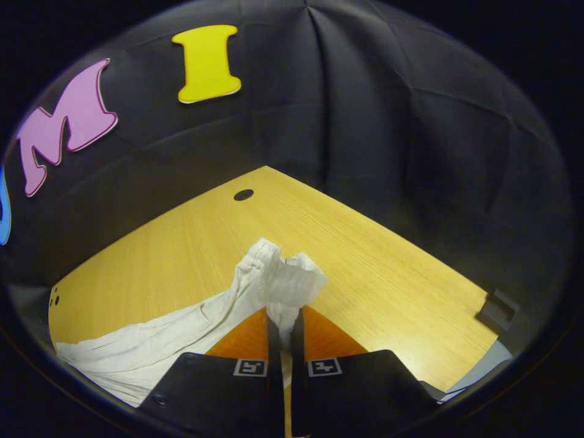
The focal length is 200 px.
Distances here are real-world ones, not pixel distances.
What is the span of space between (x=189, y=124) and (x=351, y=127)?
45.4cm

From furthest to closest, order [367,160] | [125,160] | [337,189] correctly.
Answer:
1. [337,189]
2. [367,160]
3. [125,160]

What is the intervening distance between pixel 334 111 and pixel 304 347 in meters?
0.62

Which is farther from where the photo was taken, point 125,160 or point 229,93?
point 229,93

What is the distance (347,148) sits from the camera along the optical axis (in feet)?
1.83

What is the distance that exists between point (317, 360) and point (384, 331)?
162mm

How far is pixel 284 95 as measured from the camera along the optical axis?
1.567 ft

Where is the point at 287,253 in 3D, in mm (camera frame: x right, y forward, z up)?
(-7, 300, -62)

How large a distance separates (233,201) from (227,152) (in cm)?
17.5

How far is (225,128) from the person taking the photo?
454 millimetres

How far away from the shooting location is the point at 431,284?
0.656 feet

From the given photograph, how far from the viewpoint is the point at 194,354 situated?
56 mm

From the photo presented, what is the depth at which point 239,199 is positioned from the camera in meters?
0.48

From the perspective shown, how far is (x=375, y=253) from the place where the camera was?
0.27 metres

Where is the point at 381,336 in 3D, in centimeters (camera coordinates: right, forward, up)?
(10.4, 16.5, -14.9)

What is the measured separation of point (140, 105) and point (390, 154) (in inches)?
27.38

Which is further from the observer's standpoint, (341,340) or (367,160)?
(367,160)

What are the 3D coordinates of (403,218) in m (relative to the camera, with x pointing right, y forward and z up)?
(0.395, 0.608, 0.006)

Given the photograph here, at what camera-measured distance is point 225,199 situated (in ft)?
1.59

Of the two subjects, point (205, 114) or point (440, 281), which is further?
point (205, 114)

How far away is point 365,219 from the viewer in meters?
0.34

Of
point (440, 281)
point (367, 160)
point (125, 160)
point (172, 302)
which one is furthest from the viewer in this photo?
point (367, 160)

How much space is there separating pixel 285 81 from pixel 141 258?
666 millimetres
